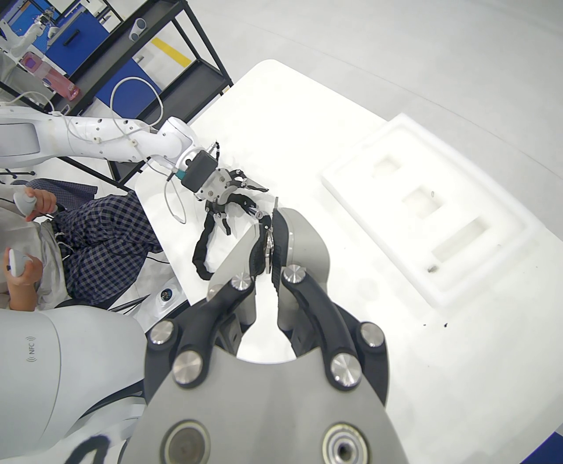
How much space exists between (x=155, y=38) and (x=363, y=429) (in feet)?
12.726

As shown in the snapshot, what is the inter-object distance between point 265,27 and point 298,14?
31.9cm

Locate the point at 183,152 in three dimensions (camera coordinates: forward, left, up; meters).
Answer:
(0.435, 0.188, 0.151)

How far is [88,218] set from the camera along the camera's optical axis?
638 mm

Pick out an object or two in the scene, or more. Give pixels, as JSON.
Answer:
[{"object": "small key", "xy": [268, 242]}]

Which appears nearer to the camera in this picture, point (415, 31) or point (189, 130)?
point (189, 130)

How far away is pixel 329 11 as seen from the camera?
1591 millimetres

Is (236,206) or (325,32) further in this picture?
(325,32)

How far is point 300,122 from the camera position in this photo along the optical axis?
1.735 feet

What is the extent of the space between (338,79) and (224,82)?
77.6cm

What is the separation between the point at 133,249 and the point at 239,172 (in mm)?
551

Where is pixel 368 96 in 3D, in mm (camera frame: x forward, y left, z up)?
(1208, -575, 772)

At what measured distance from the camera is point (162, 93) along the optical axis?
1197 millimetres

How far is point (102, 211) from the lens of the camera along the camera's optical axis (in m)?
0.611

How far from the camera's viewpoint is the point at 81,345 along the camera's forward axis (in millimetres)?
329

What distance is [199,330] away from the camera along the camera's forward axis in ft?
0.223

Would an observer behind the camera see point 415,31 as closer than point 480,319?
No

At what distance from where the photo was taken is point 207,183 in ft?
1.454
